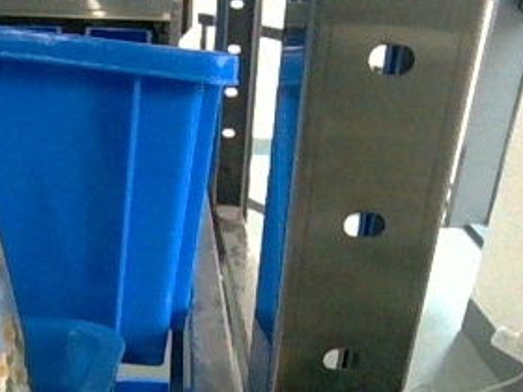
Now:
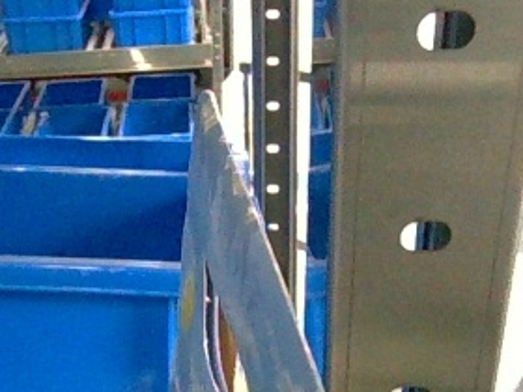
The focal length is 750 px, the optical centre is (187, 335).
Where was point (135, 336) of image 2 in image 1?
[93, 122]
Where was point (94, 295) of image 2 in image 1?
[53, 73]
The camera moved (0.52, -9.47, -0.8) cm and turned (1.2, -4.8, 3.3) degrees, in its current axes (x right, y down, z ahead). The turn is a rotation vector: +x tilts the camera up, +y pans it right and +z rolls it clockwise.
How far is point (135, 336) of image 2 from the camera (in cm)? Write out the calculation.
Same point in image 1: (93, 122)
Lens distortion: small
Corrected for the turn = (93, 122) rotated by (-1.2, 4.8, -3.3) degrees = (145, 144)
Shift in y = 144 - 336 = -192 px
Pixels from centre = 144 - 335 = -191 px
Depth = (focal length * move down - pixels from centre * move ahead) / shift = (750 * (-9.47) - (-191) * (-0.8)) / (-192) = (-7102.5 - 152.8) / (-192) = -7255.3 / (-192) = 37.8 cm
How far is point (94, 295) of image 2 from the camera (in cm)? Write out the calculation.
Same point in image 1: (53, 73)
Lens distortion: small
Corrected for the turn = (53, 73) rotated by (-1.2, 4.8, -3.3) degrees = (104, 100)
Shift in y = 100 - 295 = -195 px
Pixels from centre = 100 - 335 = -235 px
Depth = (focal length * move down - pixels from centre * move ahead) / shift = (750 * (-9.47) - (-235) * (-0.8)) / (-195) = (-7102.5 - 188) / (-195) = -7290.5 / (-195) = 37.4 cm
